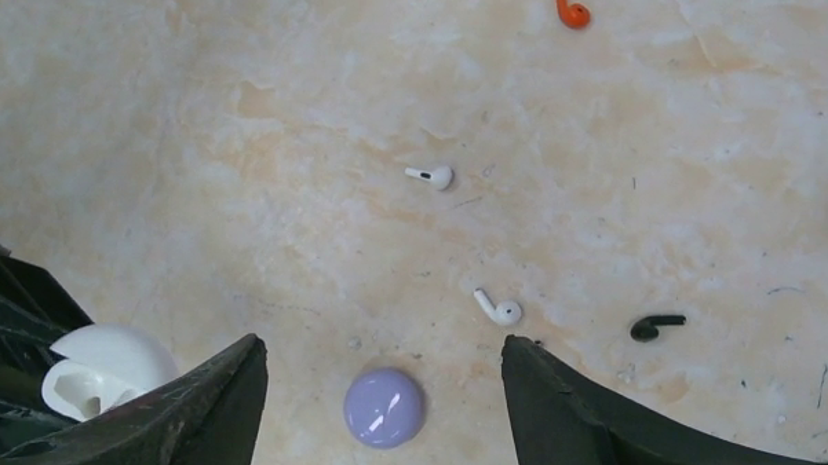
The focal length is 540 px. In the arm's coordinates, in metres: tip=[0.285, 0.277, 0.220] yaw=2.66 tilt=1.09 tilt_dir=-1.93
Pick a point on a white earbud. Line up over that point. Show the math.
White earbud: at (504, 314)
Where the gripper would land: (466, 367)
Offset right in the picture ≈ 0.025 m
Offset up in the picture ≈ 0.032 m
Picture right, in the arm's axes = (cos(yaw), sin(yaw)) = (cos(2.66), sin(2.66)) = (-0.886, 0.463)
Picture up, in the arm's axes = (-sin(yaw), cos(yaw)) = (-0.463, -0.886)
Move = offset right × picture right + offset up × picture up = 0.025 × (-0.886, 0.463) + 0.032 × (-0.463, -0.886) = (-0.037, -0.017) m
Target = tip + move = (0.285, 0.277) + (-0.037, -0.017) = (0.248, 0.260) m
Distance to move = √((-0.037)² + (-0.017)²) = 0.041 m
Lined up before moving (within 0.02 m)? 0.041 ≥ 0.02, so no
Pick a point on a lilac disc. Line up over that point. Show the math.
Lilac disc: at (382, 403)
Where the gripper would land: (466, 367)
Offset right in the picture ≈ -0.051 m
Offset up in the picture ≈ -0.022 m
Picture right, in the arm's axes = (cos(yaw), sin(yaw)) = (cos(2.66), sin(2.66)) = (-0.886, 0.463)
Picture up, in the arm's axes = (-sin(yaw), cos(yaw)) = (-0.463, -0.886)
Move = offset right × picture right + offset up × picture up = -0.051 × (-0.886, 0.463) + (-0.022) × (-0.463, -0.886) = (0.055, -0.004) m
Target = tip + move = (0.285, 0.277) + (0.055, -0.004) = (0.340, 0.273) m
Distance to move = √(0.055² + (-0.004)²) = 0.055 m
Lined up before moving (within 0.02 m)? 0.055 ≥ 0.02, so no
